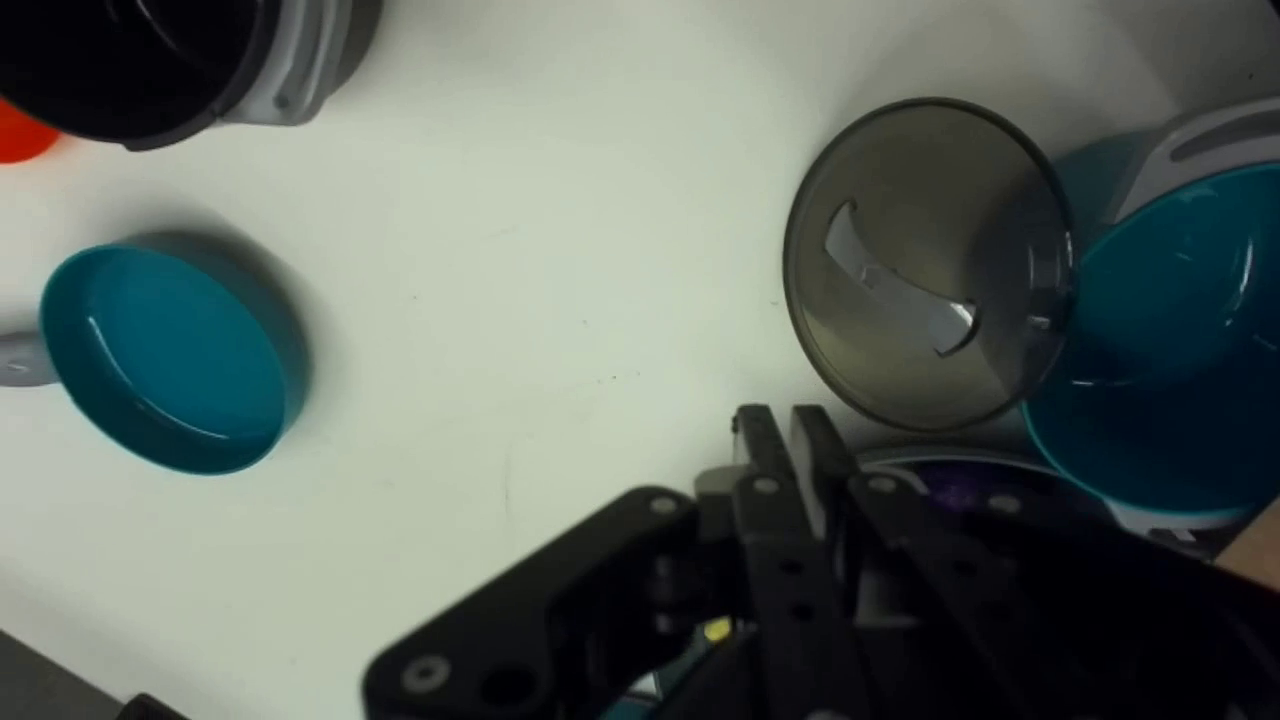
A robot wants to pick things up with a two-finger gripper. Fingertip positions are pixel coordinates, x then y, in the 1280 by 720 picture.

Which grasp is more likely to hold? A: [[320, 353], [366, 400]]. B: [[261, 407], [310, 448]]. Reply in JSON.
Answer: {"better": "B", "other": "finger_hits_object"}

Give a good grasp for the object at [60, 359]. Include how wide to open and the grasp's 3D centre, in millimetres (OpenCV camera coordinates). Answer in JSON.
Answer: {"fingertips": [[78, 229], [133, 289]], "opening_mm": 33, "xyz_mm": [-246, -47, 337]}

